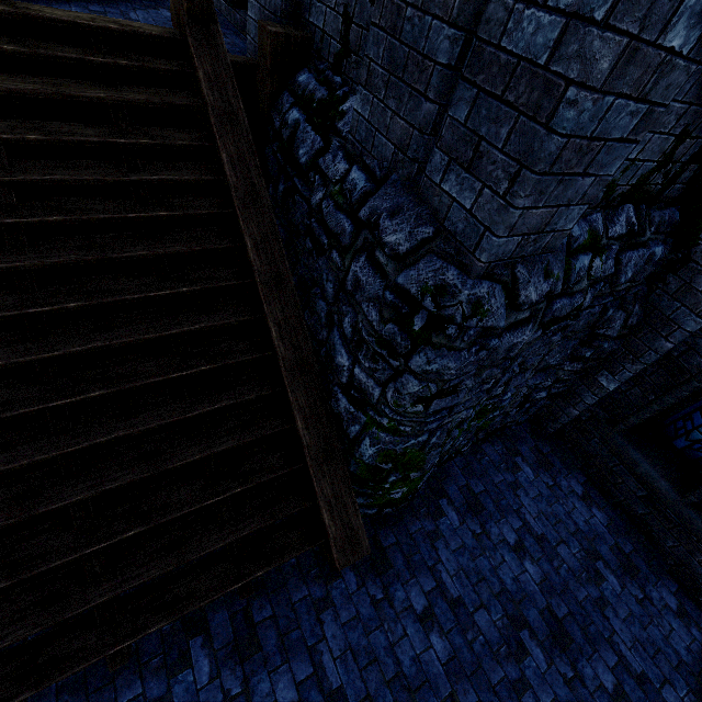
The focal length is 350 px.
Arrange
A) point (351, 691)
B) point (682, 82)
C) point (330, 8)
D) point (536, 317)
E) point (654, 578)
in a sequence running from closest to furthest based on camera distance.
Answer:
1. point (682, 82)
2. point (536, 317)
3. point (351, 691)
4. point (330, 8)
5. point (654, 578)

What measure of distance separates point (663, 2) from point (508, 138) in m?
0.68

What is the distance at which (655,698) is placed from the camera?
145 inches

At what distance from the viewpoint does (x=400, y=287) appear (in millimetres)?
2627

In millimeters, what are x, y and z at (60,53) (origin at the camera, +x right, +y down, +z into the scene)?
(-2685, -2756, 3248)

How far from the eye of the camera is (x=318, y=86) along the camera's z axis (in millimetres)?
3559

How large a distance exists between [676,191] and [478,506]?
409 cm

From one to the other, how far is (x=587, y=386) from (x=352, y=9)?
16.6 feet

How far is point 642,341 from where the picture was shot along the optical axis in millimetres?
4129

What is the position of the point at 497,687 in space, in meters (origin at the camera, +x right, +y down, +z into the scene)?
(1.44, 3.30, 3.45)

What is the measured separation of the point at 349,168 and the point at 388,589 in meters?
4.25

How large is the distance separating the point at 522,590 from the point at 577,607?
68 centimetres

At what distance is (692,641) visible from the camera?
13.6 ft

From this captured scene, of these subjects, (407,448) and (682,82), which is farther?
(407,448)

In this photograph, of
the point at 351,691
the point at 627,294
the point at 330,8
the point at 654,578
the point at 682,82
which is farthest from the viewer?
the point at 654,578

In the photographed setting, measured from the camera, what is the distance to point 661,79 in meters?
1.70

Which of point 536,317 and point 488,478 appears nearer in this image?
point 536,317

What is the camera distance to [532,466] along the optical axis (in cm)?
518

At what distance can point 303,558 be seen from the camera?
12.4 ft

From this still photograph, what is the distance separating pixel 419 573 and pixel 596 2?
15.3 ft

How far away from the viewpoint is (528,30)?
5.54ft

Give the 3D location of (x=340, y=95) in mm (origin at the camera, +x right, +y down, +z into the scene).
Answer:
(-102, -2488, 3424)

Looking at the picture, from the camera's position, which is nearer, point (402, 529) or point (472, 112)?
point (472, 112)
